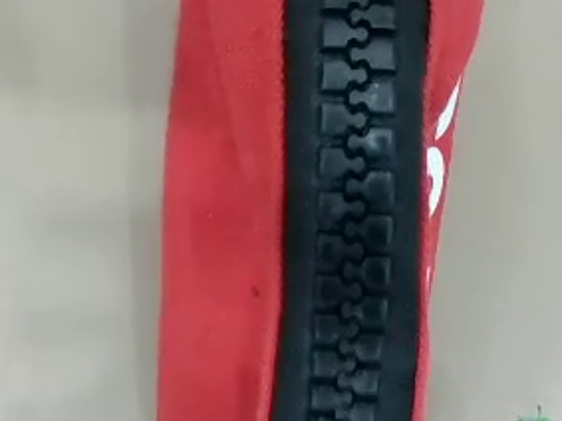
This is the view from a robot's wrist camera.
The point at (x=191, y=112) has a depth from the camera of 16.5 centimeters.
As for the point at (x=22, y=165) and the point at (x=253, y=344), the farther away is the point at (x=22, y=165).
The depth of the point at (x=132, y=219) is 22.8 centimeters.
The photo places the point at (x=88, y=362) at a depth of 23.7 centimeters.
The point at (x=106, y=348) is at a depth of 23.6 centimeters.
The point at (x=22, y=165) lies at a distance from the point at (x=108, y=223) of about 3.3 centimeters.
